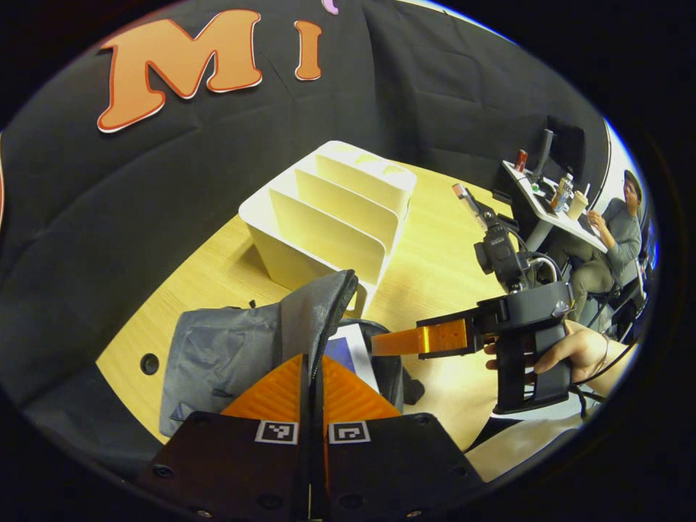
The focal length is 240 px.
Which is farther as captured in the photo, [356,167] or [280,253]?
[356,167]

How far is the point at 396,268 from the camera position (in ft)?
1.68

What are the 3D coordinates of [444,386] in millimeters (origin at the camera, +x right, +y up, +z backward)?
(195, -261, -350)

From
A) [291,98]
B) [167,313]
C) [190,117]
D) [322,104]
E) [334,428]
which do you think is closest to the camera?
[334,428]

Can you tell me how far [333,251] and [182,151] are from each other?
37.8 cm

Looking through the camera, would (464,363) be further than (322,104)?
No

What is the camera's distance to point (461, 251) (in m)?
0.56

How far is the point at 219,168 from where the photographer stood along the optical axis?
0.43 meters

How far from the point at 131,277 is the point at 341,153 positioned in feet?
1.89

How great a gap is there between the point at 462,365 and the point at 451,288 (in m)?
0.19

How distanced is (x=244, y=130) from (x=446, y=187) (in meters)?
0.69

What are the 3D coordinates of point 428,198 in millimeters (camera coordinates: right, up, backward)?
(267, 228, -700)

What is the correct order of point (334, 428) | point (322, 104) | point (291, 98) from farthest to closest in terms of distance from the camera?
point (322, 104) > point (291, 98) > point (334, 428)

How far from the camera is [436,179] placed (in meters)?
0.79

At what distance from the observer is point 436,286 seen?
490mm

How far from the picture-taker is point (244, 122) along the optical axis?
0.41 metres

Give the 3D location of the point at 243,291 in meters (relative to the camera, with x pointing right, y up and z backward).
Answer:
(-0.216, -0.074, -0.444)

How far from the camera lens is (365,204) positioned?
0.44 meters

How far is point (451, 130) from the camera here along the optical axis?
36.76 inches

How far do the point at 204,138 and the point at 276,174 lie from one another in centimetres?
33.9

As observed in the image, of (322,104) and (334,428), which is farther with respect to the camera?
(322,104)

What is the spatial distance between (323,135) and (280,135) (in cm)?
28.9

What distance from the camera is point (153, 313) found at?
1.206 ft
